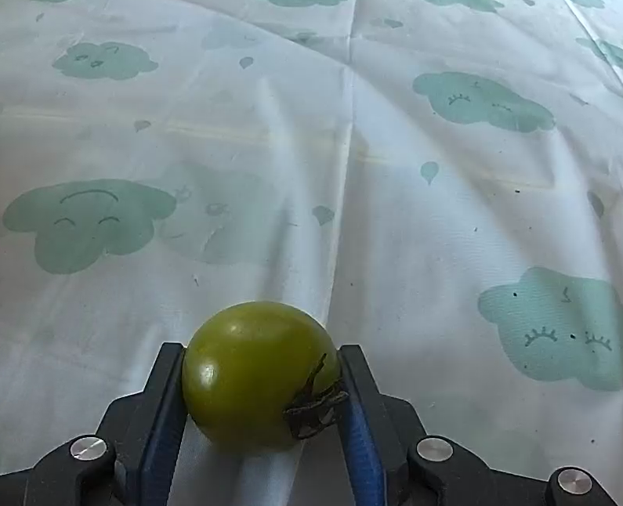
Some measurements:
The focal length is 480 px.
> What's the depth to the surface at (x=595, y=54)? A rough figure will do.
271 mm
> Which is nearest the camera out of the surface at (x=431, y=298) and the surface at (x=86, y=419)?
the surface at (x=86, y=419)
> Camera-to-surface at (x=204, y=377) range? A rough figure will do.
100 mm
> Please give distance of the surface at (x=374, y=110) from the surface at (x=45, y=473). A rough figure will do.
183 mm
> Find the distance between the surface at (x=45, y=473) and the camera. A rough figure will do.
67 mm
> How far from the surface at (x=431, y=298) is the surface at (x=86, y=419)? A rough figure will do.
108 mm
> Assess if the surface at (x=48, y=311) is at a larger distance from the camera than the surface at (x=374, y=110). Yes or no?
no
